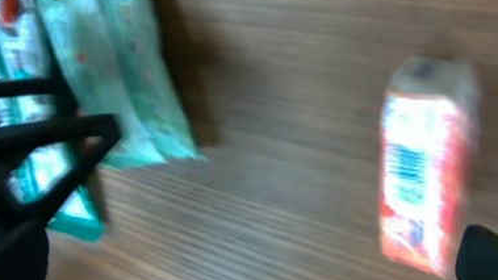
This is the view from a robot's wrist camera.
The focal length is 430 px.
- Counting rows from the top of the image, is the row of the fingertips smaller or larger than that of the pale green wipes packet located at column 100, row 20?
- The row number is larger for the fingertips.
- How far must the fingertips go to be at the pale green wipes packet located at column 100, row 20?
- Estimated at 19.4 cm.
